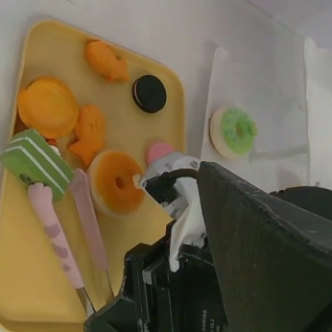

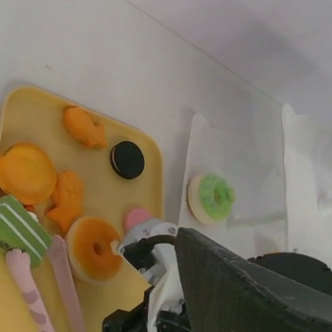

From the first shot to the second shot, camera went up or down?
Up.

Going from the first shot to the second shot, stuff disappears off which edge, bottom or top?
Bottom.

